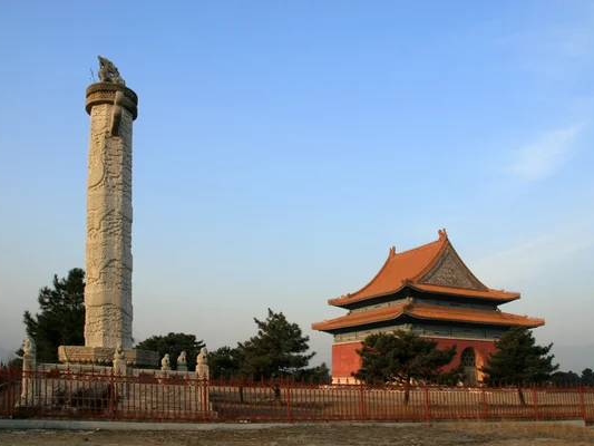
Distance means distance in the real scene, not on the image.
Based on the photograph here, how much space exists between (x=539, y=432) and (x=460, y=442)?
3.07 m

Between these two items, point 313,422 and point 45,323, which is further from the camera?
point 45,323

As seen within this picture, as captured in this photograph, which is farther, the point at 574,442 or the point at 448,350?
the point at 448,350

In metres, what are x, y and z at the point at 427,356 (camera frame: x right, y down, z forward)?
(3.70, 3.78, 17.04)

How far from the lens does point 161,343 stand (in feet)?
96.1

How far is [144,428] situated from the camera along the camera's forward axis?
8.72 metres

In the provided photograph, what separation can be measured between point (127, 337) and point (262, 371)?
263 inches

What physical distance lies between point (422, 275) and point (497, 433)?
17896mm

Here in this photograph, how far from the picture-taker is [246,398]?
1889cm

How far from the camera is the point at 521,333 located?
1974 centimetres

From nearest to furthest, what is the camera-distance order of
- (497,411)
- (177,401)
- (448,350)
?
(177,401) → (497,411) → (448,350)

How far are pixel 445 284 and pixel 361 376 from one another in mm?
11723

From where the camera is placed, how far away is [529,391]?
15.4 metres

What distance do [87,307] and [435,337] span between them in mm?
18733

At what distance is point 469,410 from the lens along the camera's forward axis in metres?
12.7

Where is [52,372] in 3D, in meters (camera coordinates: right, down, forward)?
(-3.56, 2.19, 8.64)

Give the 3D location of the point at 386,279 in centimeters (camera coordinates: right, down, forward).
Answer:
(475, 300, 3199)

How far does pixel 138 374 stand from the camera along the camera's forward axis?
37.3 ft

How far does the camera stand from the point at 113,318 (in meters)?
12.0

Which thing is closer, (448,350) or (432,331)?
(448,350)

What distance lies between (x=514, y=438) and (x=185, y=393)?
5.66 meters

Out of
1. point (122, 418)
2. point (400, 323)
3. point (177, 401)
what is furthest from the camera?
point (400, 323)

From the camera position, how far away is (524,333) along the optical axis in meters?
19.8
